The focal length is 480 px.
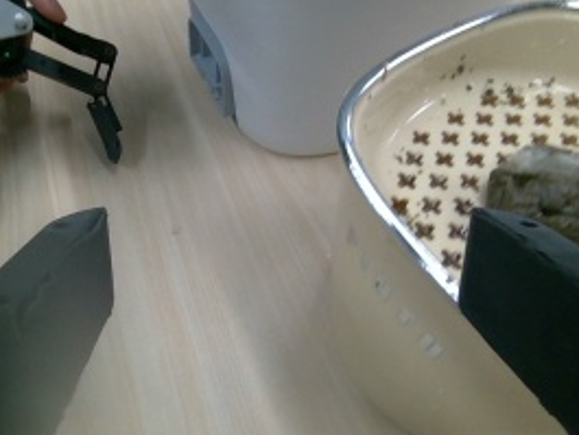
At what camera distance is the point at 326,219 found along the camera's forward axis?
11.35 inches

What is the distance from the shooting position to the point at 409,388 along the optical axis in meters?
0.184

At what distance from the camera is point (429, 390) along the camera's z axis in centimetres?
17.5

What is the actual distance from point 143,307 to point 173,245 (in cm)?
4.0

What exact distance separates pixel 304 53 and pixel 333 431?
0.182 metres

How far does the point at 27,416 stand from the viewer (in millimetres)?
65

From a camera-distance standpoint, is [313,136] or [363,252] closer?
[363,252]

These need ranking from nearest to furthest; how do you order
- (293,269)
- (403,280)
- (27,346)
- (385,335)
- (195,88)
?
(27,346), (403,280), (385,335), (293,269), (195,88)

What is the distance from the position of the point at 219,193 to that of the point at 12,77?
141mm

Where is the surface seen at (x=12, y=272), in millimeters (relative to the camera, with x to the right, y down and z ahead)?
(-43, 9, 70)

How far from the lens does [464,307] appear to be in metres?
0.100

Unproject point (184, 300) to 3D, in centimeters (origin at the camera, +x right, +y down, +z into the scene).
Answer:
(-5.7, 4.5, 25.5)

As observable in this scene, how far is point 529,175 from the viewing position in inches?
6.54

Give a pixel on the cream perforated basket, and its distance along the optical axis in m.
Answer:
(392,215), 0.137 m

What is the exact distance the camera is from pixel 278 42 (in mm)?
232

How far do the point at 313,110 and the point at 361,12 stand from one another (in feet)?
0.219

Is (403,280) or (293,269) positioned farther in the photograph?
(293,269)

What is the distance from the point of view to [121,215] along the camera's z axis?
28.1cm
